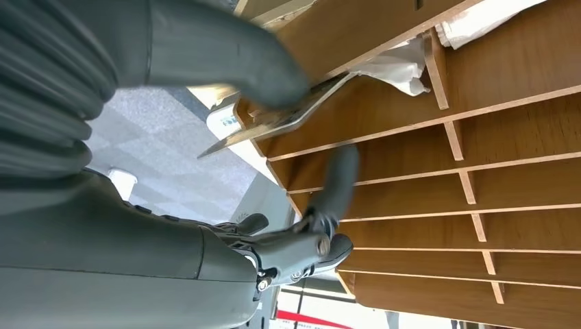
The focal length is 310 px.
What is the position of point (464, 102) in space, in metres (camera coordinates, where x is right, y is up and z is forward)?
(0.063, 0.022, 0.111)

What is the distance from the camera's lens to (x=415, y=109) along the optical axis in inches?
4.80

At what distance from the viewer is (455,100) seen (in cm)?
11.3

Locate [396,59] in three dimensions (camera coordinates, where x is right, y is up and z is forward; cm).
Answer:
(4.0, 3.9, 11.6)

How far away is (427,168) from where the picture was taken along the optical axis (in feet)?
0.432

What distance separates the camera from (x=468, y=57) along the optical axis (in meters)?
0.120

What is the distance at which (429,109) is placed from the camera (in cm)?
11.8

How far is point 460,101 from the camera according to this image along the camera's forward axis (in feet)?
0.369

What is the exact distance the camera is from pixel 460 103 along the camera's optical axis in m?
0.112

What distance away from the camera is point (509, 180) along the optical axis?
132mm

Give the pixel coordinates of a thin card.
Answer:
[274,123]
